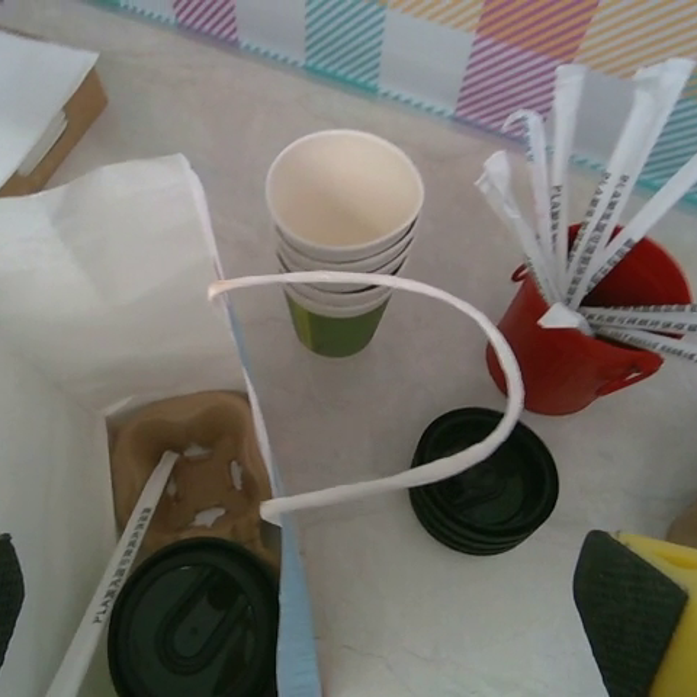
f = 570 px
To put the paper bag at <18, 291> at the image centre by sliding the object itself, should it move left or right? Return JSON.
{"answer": "right"}
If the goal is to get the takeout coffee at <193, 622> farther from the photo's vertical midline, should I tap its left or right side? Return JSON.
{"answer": "right"}
